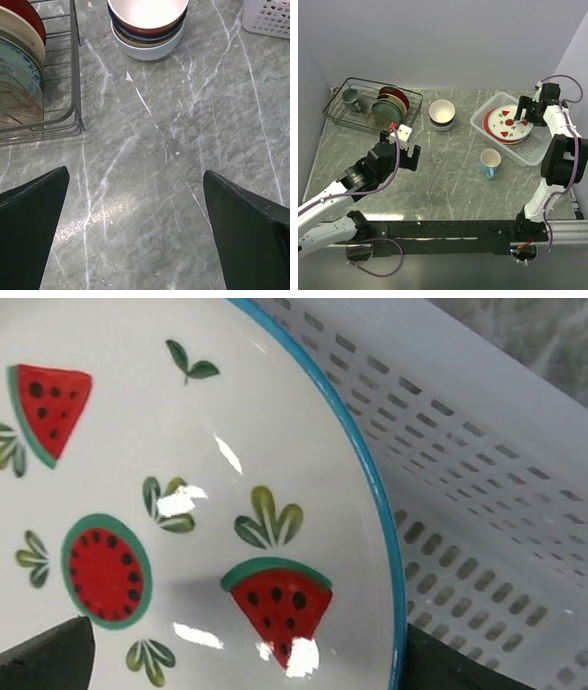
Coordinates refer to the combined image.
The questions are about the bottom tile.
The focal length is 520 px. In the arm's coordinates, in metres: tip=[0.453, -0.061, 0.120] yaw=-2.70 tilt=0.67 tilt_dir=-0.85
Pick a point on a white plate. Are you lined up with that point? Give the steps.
White plate: pixel (138, 559)
Going straight down, the gripper lands at: (238, 630)
Offset right in the image ≈ -0.033 m
Offset up in the image ≈ 0.018 m
Image right, in the arm's axes = (cos(yaw), sin(yaw)) = (cos(-2.70), sin(-2.70)) = (-0.904, -0.427)
Image up, in the arm's axes = (-sin(yaw), cos(yaw)) = (0.427, -0.904)
Move = offset right * image right + offset up * image up = -0.033 * (-0.904, -0.427) + 0.018 * (0.427, -0.904) = (0.038, -0.002) m
Target = tip + move = (0.453, -0.061) + (0.038, -0.002) = (0.491, -0.063) m
Length of the move = sqrt(0.038^2 + (-0.002)^2) = 0.038 m
Lined up (within 0.02 m)? 0.038 >= 0.02, so no
